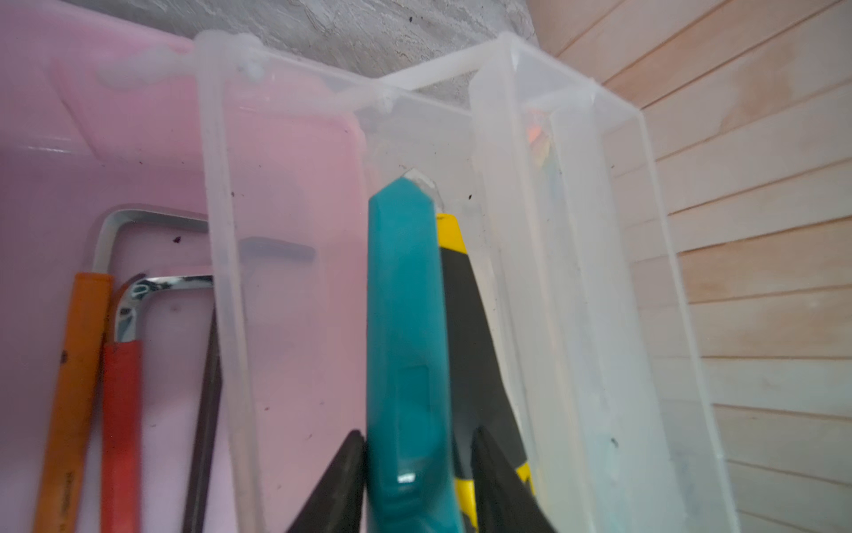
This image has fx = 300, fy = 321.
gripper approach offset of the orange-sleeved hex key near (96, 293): 0.046 m
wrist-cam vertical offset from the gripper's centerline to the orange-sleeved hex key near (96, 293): up by 0.027 m
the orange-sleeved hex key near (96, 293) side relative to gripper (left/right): left
